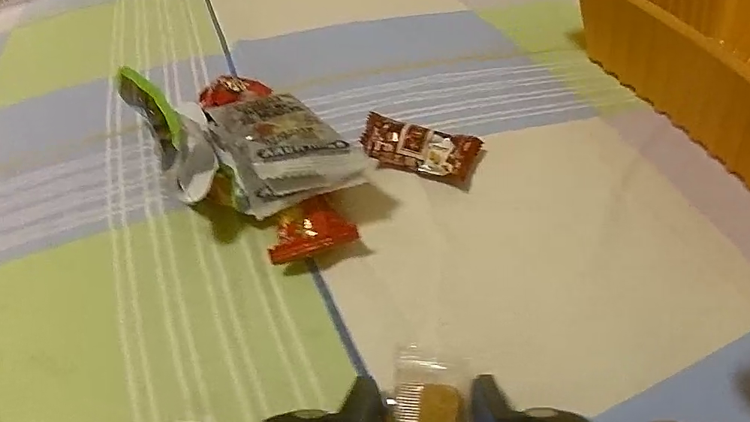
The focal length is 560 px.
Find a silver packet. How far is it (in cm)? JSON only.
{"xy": [276, 149], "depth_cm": 19.9}
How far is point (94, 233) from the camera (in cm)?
20.8
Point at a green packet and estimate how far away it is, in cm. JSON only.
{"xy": [149, 109], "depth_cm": 22.8}
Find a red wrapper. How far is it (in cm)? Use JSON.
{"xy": [313, 228], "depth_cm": 20.0}
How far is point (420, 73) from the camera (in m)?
0.307
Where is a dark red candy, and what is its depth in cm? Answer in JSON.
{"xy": [423, 145], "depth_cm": 23.8}
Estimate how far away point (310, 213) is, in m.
0.203
